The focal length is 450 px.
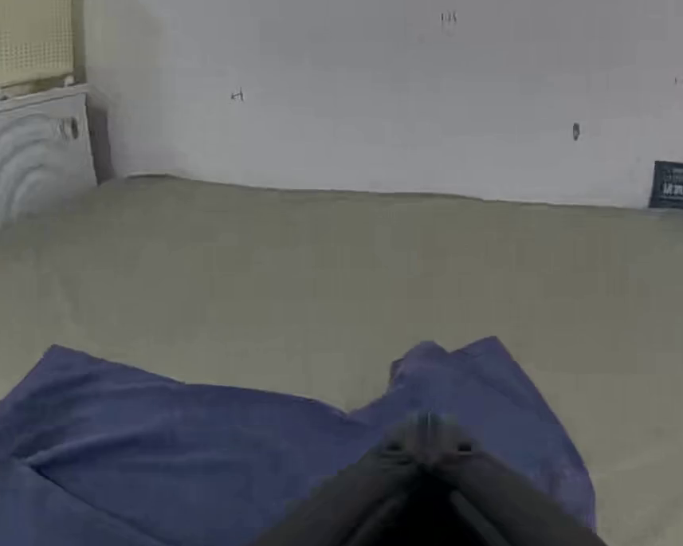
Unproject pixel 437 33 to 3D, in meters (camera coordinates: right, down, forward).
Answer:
(0.223, -0.600, 1.008)

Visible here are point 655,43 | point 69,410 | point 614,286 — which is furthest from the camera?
point 655,43

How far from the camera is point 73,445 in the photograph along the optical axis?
390 mm

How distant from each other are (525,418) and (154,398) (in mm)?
383

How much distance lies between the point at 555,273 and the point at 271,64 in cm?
97.5

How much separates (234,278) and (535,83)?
83.4cm

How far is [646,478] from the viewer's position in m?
0.312

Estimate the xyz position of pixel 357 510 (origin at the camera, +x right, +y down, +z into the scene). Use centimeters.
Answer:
(0.1, 4.2, 7.5)

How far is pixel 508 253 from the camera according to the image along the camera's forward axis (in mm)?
773

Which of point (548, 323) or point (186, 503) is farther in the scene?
point (548, 323)

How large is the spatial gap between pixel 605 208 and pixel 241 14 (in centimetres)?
115.2

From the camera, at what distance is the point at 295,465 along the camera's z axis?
0.390 meters

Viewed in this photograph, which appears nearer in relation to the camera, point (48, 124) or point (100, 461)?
point (100, 461)

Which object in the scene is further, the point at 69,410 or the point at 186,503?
the point at 69,410

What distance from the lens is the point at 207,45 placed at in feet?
4.128

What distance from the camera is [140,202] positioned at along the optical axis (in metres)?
1.197

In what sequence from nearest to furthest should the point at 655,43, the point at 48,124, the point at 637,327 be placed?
the point at 637,327 → the point at 655,43 → the point at 48,124

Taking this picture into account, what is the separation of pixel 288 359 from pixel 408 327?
0.524 ft

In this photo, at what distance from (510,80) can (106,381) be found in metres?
1.045

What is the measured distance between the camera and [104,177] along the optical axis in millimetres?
1664

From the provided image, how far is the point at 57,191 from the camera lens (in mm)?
1340

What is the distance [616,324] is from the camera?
523 millimetres

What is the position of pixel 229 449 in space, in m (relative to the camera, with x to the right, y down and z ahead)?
(-0.109, 0.166, 0.406)
